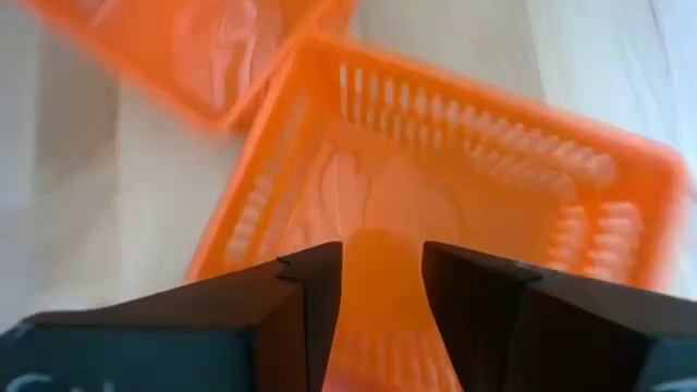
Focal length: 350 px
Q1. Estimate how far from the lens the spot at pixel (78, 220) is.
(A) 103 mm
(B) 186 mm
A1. (B) 186 mm

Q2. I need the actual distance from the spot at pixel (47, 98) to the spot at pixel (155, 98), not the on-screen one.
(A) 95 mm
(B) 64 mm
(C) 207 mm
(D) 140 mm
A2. (B) 64 mm

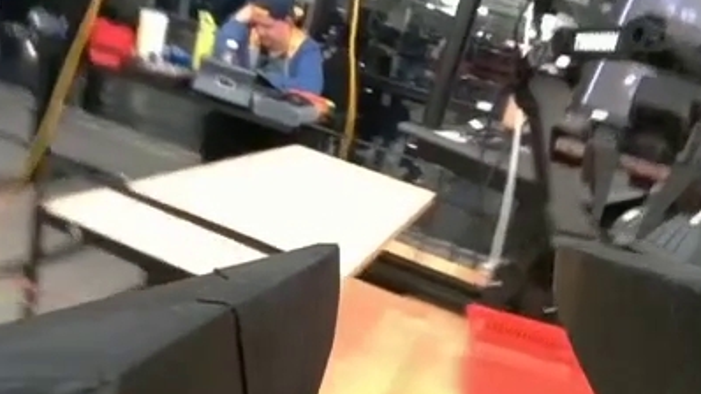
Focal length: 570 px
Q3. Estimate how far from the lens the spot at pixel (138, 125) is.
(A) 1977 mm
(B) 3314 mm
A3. (B) 3314 mm

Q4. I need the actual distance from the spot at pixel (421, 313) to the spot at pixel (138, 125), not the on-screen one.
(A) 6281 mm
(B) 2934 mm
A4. (B) 2934 mm

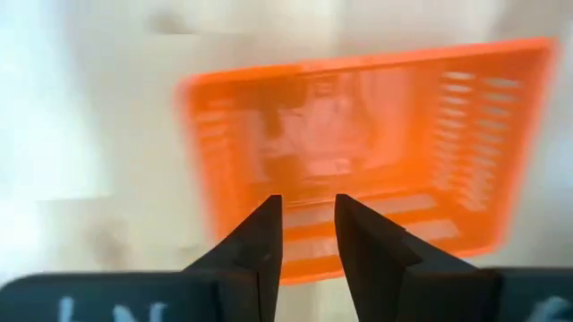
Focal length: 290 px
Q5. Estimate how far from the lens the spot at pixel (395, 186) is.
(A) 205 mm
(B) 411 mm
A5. (A) 205 mm

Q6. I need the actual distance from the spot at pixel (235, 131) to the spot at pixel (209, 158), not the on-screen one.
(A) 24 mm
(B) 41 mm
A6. (A) 24 mm

